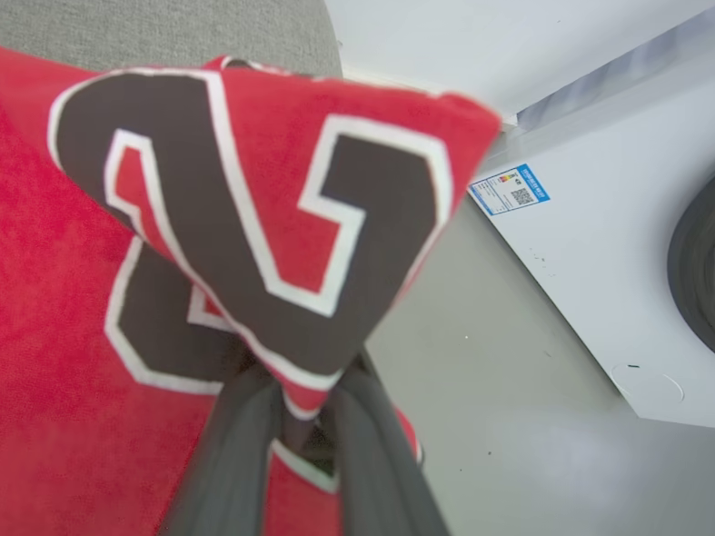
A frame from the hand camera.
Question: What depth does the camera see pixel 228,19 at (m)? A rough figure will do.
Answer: 0.24 m

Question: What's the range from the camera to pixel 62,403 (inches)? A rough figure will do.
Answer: 5 in

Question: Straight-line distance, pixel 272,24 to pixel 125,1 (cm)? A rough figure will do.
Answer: 8 cm

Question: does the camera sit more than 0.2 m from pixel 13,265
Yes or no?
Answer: no

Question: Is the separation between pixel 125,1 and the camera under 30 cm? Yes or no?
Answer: yes

